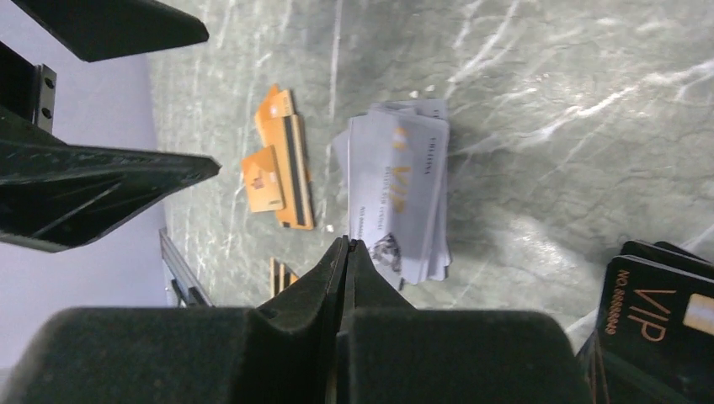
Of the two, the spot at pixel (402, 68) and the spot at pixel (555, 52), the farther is the spot at pixel (402, 68).
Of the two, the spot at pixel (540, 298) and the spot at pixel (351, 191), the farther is the spot at pixel (351, 191).
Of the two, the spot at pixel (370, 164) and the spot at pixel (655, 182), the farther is the spot at pixel (370, 164).
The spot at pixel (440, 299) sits 20.0 cm from the camera.
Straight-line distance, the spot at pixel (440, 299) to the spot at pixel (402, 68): 12.5 cm.
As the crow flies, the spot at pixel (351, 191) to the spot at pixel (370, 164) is 3.0 cm.
